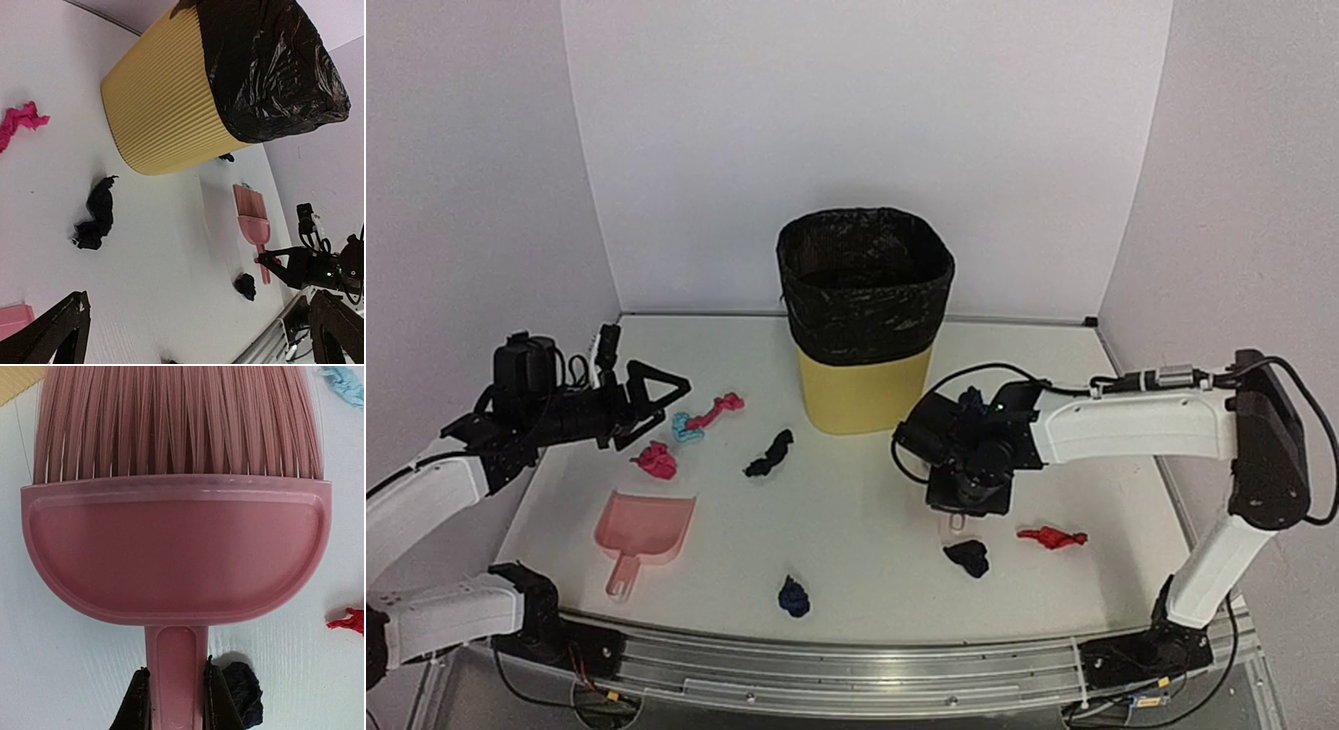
Relative to the gripper, the pink brush seen at 252,216 is on the right.
The approach depth from the fingertips to the pink brush seen at 252,216 is about 13.5 inches.
